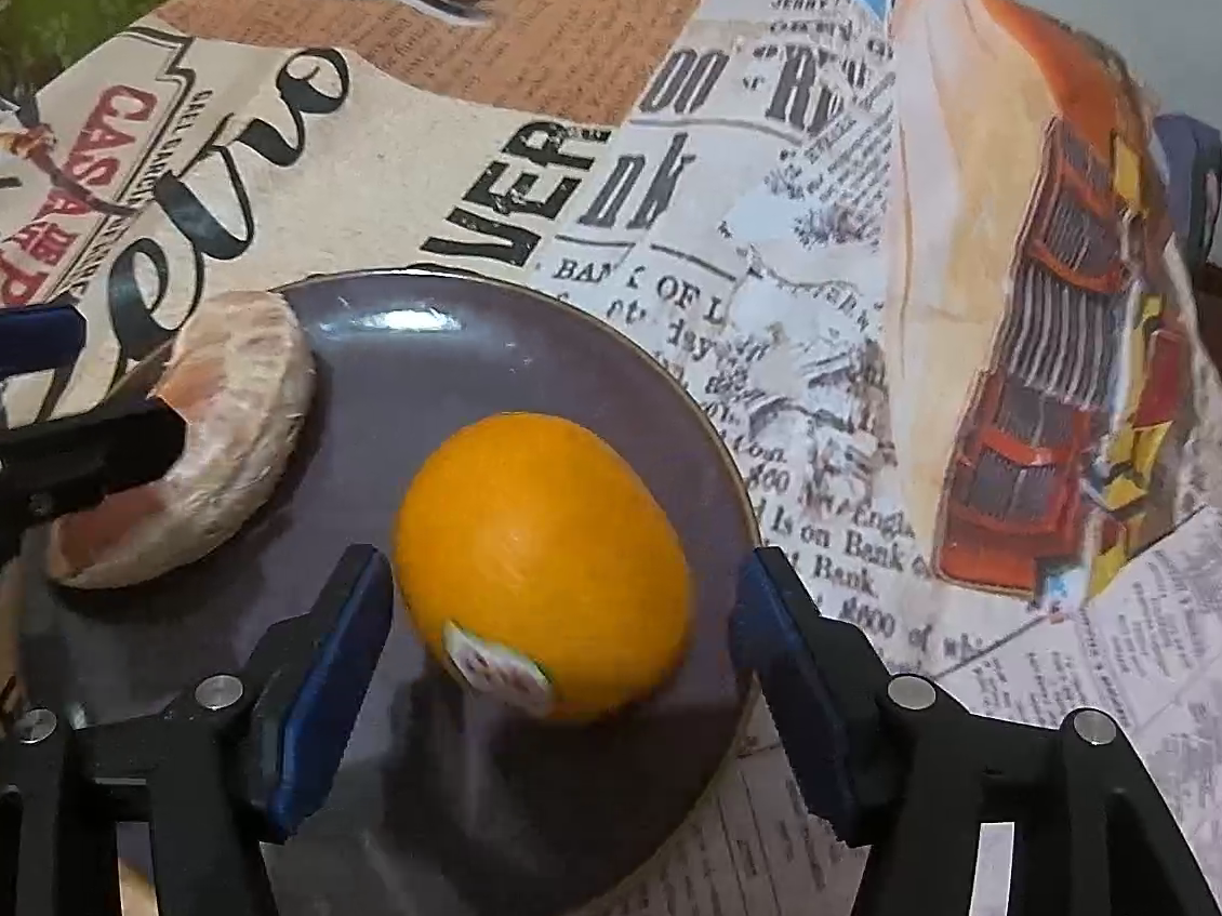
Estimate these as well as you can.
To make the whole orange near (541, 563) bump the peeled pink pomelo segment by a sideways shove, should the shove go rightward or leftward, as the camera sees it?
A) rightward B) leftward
B)
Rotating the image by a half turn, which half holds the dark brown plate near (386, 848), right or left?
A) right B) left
A)
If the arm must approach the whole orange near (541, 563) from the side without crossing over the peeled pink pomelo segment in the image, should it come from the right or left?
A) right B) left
A)
